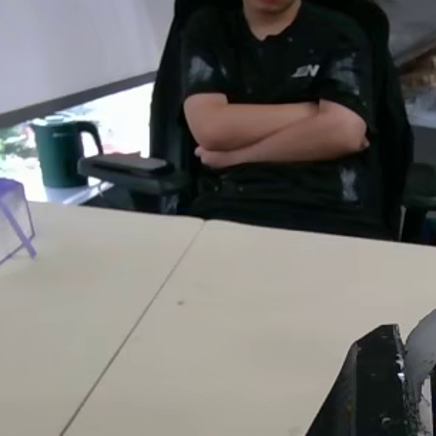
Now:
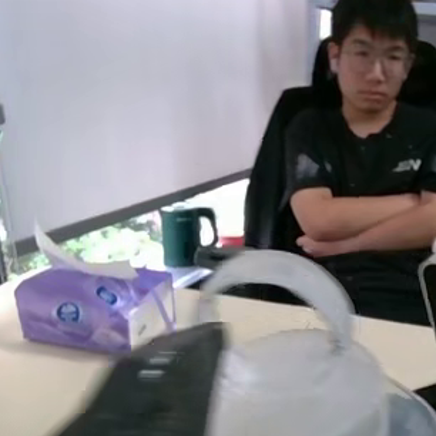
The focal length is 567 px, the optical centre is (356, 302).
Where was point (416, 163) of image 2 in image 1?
[314, 68]
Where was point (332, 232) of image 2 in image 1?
[226, 142]
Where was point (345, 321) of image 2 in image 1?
moved
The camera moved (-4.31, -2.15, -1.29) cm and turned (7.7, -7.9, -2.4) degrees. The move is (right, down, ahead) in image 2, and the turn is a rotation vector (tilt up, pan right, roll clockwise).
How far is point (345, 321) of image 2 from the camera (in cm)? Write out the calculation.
Same point in image 1: it moved, so can't triangulate
Depth by eye ≈ 13.4 cm
